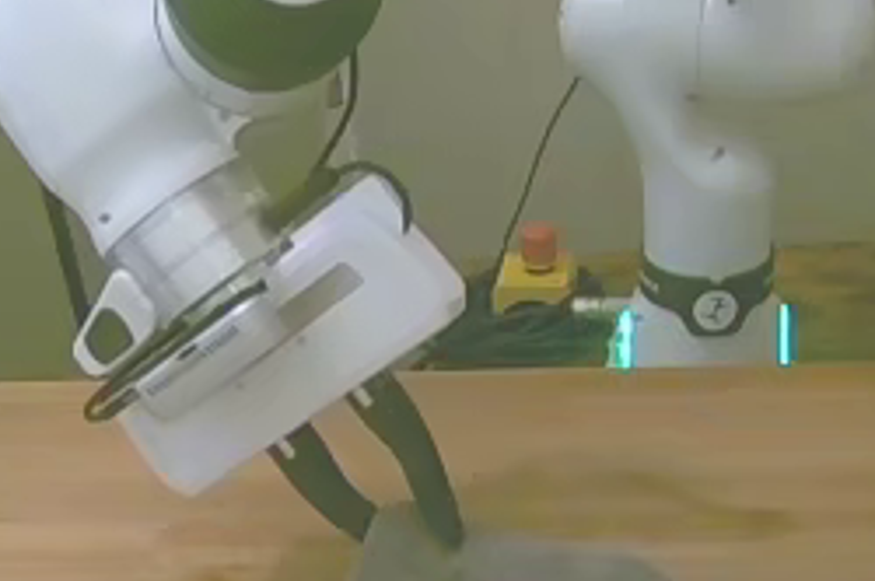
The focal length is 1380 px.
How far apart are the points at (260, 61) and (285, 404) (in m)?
0.178
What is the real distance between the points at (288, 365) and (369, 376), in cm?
4.1
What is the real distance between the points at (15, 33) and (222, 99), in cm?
9.7
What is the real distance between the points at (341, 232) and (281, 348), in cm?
7.1
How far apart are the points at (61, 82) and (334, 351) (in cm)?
17.8
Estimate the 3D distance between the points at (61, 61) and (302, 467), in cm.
23.1
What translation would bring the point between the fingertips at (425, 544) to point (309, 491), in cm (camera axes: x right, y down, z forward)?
-6.1, -2.8, -0.9
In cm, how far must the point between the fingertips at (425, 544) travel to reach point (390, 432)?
7.1
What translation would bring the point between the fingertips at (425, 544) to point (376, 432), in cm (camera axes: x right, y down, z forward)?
-2.3, -5.9, -3.4
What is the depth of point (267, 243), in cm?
67.8
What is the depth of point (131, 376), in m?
0.716
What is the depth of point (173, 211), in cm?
65.8
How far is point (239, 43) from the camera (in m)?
0.599
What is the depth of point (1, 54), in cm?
64.3
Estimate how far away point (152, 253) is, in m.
0.664
